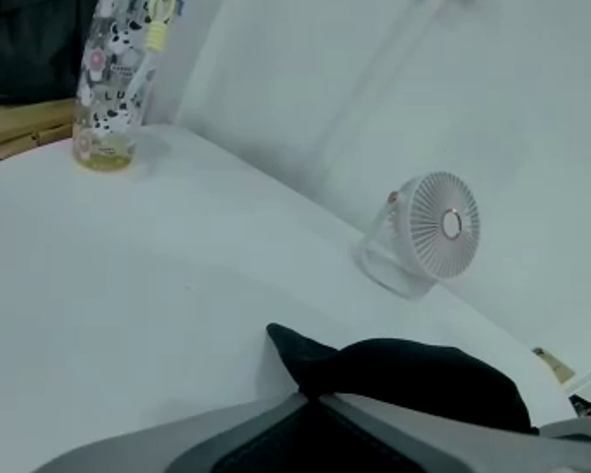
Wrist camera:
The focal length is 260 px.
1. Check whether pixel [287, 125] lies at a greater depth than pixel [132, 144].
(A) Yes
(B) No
A
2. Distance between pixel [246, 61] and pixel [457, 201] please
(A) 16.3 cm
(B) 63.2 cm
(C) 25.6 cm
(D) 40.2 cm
D
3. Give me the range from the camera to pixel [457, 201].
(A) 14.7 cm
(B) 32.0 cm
B
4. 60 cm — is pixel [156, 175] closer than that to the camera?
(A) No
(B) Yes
B
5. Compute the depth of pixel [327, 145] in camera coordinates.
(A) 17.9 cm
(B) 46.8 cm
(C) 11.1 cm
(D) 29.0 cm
B
